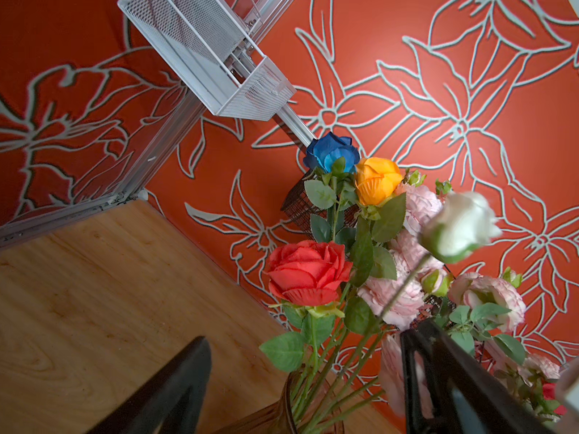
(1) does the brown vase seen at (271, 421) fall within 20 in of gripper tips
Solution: Yes.
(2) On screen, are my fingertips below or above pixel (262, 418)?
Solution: The fingertips appear above pixel (262, 418) in the camera image.
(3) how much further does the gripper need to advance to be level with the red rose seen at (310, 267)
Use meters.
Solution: Something like 0.107 m.
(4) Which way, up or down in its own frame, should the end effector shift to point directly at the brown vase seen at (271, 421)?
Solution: The gripper should go down.
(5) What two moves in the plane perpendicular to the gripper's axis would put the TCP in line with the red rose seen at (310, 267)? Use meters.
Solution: Move the gripper 0.006 m to the left and 0.050 m down.
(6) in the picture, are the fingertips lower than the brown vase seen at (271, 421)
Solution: No.
